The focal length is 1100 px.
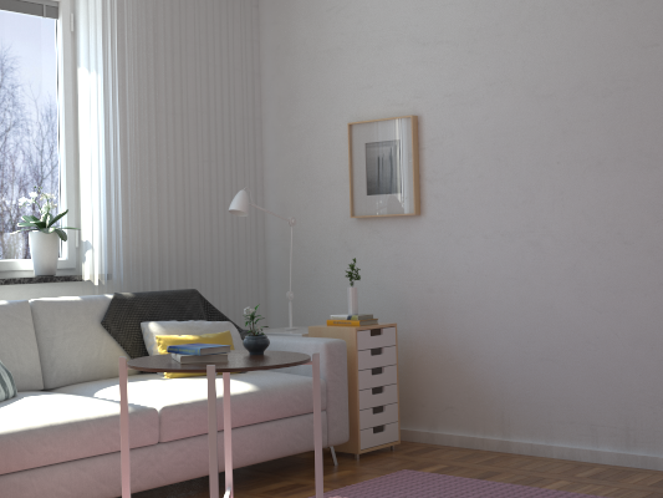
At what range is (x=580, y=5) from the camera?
207 inches

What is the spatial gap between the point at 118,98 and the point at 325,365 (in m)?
1.74

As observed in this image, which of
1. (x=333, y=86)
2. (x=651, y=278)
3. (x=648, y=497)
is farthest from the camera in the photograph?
(x=333, y=86)

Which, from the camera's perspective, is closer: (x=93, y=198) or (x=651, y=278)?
(x=651, y=278)

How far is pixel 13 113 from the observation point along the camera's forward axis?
5.47m

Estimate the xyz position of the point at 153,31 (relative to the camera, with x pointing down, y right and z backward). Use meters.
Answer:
(-1.15, -0.94, -5.76)

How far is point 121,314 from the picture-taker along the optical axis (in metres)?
5.18

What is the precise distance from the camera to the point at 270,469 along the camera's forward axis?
5.21 m

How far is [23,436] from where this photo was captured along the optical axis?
3843 mm

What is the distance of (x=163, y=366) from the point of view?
350 centimetres

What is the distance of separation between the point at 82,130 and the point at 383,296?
1.84m

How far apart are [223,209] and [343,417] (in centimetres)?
151

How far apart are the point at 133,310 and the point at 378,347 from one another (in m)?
1.29

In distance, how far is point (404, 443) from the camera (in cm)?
583

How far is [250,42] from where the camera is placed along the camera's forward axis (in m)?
6.35

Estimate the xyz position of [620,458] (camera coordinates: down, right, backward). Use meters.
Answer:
(0.96, 1.32, -5.17)

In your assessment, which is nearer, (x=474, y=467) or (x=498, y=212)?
(x=474, y=467)

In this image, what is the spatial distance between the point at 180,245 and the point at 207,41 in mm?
1150

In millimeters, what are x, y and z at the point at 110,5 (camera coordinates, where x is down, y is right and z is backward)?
(-1243, -1131, -5557)

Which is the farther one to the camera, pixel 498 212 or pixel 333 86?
pixel 333 86

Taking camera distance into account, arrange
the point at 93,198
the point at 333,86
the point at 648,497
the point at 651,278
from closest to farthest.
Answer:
the point at 648,497, the point at 651,278, the point at 93,198, the point at 333,86

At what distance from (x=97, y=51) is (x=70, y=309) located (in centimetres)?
135

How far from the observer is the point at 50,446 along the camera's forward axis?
392 cm
